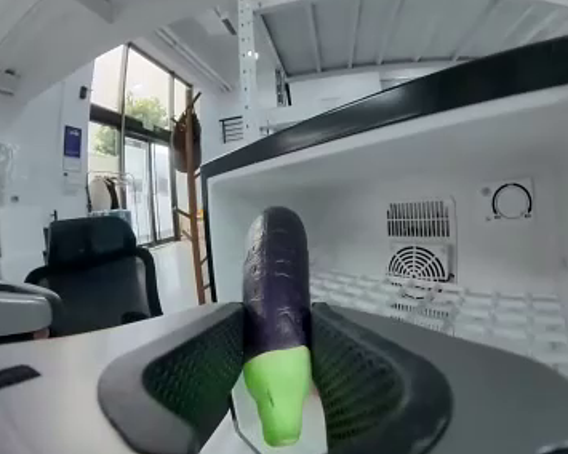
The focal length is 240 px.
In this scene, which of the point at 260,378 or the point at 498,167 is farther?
the point at 498,167

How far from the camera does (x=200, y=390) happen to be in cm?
8.4

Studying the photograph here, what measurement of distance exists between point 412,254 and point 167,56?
6094mm

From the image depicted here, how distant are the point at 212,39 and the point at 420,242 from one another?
18.783ft

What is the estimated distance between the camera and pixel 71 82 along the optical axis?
236.1 centimetres

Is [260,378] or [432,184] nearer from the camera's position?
[260,378]

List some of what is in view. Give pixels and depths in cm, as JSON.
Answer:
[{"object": "eggplant", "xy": [277, 272], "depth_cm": 12.1}]

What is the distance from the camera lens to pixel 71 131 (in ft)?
8.306

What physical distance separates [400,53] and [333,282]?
1.189 meters

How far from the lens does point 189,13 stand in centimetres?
122.8

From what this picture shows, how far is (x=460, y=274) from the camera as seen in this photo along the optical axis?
0.879 feet

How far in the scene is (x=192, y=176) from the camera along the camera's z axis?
3.243 feet

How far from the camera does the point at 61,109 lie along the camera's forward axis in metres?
2.318

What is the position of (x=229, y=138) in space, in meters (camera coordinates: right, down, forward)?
(-1.611, -2.583, 6.656)

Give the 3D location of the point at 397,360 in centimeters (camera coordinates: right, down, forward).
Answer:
(3.4, 4.2, 6.8)

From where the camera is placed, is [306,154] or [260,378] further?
[306,154]

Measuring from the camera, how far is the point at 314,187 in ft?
1.324

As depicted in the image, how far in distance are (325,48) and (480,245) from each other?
3.399 ft
